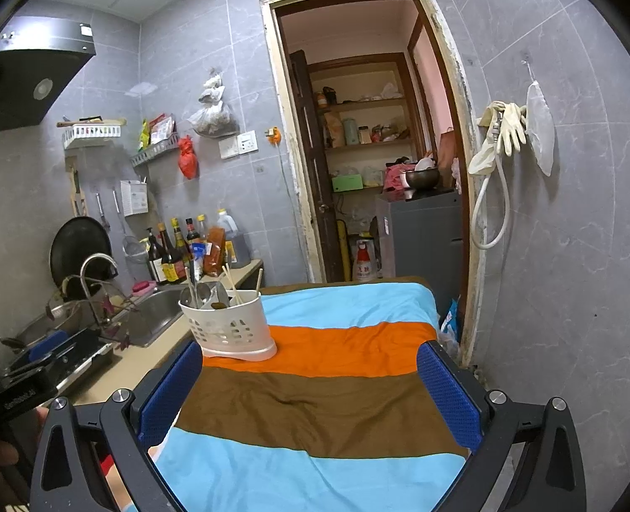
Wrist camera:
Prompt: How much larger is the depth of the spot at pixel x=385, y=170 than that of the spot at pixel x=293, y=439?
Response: Approximately 183.7 cm.

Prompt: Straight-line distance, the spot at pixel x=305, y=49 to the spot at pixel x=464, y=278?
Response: Approximately 221.4 cm.

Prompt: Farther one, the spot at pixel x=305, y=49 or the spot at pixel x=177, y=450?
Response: The spot at pixel x=305, y=49.

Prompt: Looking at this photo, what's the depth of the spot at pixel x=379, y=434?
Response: Approximately 26.3 cm.

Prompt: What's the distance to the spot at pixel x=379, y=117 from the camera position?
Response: Approximately 201.3 cm.

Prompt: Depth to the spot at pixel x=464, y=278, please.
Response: Approximately 109.5 cm.

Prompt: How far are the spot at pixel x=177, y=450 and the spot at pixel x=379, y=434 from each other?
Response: Approximately 28.8 cm.

